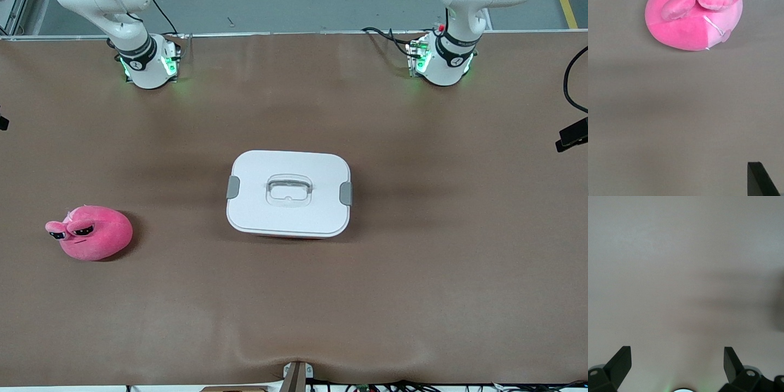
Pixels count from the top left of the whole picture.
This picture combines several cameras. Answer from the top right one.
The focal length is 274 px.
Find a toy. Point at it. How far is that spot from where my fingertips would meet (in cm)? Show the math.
Where the fingertips would meet: pixel (667, 166), depth: about 16.4 cm
Toy: pixel (694, 10), depth: about 44.8 cm
Ahead = object depth - fingertip depth = 44.8 - 16.4 = 28.4 cm
Right of the fingertips: about 2.6 cm
Down from the fingertips: about -15.2 cm
Distance = sqrt(ahead^2 + right^2 + down^2) = sqrt(28.4^2 + 2.6^2 + (-15.2)^2) = 32.3 cm
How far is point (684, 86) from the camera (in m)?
0.631
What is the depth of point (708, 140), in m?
0.655
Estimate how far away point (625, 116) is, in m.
0.651
